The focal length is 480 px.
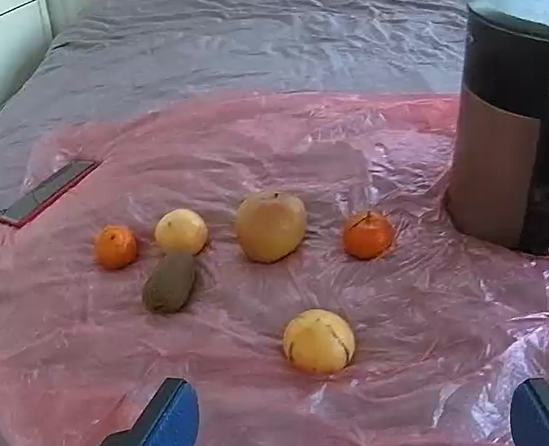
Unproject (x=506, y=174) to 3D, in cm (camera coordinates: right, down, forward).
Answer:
(20.5, -4.6, 39.4)

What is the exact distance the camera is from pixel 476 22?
13.51 inches

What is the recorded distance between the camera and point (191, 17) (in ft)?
4.439

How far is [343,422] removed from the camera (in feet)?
0.965

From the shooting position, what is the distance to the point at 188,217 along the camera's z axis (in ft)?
1.583

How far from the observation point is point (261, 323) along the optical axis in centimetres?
39.6

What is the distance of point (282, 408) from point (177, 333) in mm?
127

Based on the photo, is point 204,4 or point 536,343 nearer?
point 536,343

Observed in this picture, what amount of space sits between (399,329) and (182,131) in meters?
0.433

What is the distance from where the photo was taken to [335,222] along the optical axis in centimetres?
48.7

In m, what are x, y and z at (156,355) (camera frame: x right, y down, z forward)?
(-0.098, 0.105, 0.374)

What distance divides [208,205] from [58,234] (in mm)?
185

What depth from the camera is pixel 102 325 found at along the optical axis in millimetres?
410

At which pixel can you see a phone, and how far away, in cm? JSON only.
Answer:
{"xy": [45, 191], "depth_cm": 64.6}

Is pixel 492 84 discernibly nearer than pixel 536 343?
No

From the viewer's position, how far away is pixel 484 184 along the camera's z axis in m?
0.419

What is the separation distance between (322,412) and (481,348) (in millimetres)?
130

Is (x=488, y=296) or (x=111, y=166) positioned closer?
(x=488, y=296)
